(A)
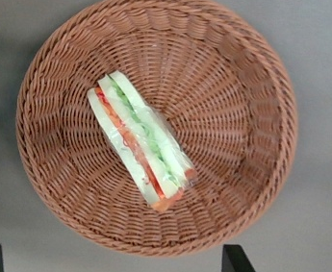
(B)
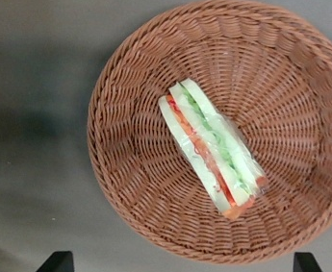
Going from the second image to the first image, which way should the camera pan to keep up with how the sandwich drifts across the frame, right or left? Left.
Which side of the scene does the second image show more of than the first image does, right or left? Left.
